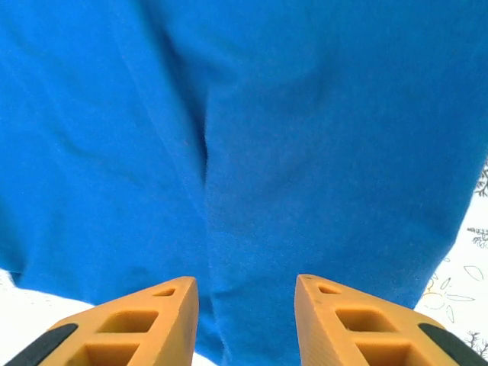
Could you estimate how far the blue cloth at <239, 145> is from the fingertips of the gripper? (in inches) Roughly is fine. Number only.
4
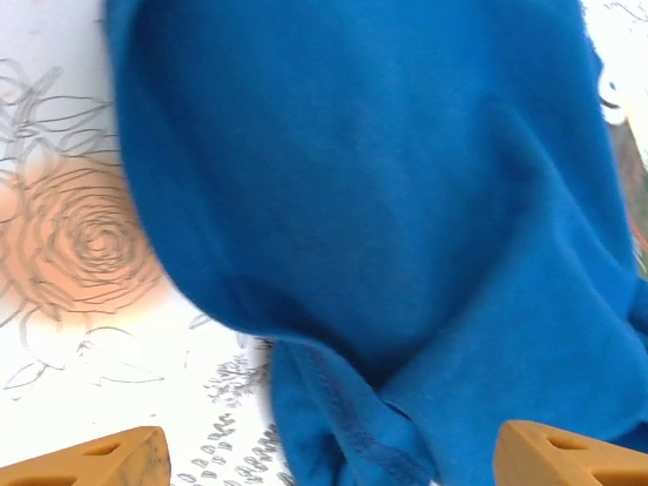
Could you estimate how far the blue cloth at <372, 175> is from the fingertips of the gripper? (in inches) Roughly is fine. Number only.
3
